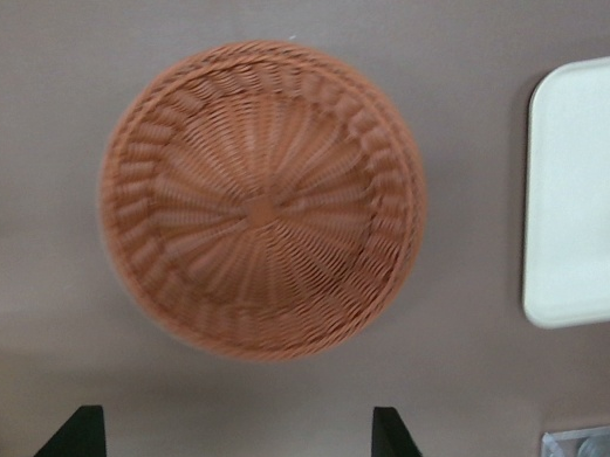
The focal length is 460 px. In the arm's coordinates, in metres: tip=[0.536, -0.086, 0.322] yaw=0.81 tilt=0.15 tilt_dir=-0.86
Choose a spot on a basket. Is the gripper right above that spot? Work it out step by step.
Basket: at (262, 205)
Where the gripper would land: (266, 224)
Gap right in the image ≈ -0.003 m
Gap up in the image ≈ 0.019 m
Image right, in the arm's axes = (cos(yaw), sin(yaw)) = (cos(0.81), sin(0.81)) = (0.689, 0.724)
Image up, in the arm's axes = (-sin(yaw), cos(yaw)) = (-0.724, 0.689)
Move = gap right × image right + gap up × image up = -0.003 × (0.689, 0.724) + 0.019 × (-0.724, 0.689) = (-0.016, 0.011) m
Target = tip + move = (0.536, -0.086) + (-0.016, 0.011) = (0.520, -0.075) m
Length of the move = √((-0.016)² + 0.011²) = 0.019 m
Lined up (within 0.02 m)? 0.019 < 0.02, so yes
